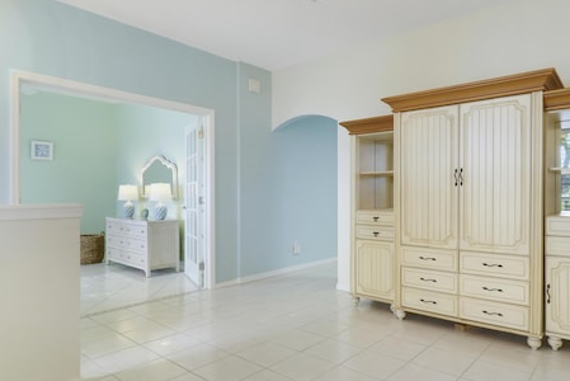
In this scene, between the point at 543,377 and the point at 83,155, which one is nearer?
the point at 543,377

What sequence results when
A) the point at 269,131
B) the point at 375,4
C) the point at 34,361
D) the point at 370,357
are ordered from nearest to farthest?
the point at 34,361 < the point at 370,357 < the point at 375,4 < the point at 269,131

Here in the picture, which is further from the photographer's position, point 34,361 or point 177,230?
point 177,230

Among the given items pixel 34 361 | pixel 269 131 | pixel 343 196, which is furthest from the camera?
pixel 269 131

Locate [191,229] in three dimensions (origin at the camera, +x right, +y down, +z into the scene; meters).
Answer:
(-1.22, 0.52, 5.06)

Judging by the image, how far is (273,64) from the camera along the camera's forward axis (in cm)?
490

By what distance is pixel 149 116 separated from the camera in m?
6.58

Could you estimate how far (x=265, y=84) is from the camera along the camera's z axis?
16.8 ft

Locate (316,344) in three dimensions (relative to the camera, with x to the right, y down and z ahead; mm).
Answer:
(241, 1152, 2773)

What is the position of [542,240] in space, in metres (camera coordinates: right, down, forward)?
(1.84, 0.36, 2.59)

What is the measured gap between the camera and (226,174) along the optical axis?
15.5 ft

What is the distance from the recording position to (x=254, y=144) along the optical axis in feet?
16.3

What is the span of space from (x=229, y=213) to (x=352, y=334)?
2.31 metres

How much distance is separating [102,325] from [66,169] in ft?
13.4

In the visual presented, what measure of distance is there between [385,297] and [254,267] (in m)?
2.00

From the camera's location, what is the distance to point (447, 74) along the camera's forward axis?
3.55 metres

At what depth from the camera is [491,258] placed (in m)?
2.78

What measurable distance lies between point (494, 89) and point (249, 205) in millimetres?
3091

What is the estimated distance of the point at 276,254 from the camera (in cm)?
524

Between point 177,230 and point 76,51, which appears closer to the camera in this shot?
point 76,51

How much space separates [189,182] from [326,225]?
2.29 meters

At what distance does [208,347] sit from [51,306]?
3.55 feet

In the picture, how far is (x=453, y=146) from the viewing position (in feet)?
9.79
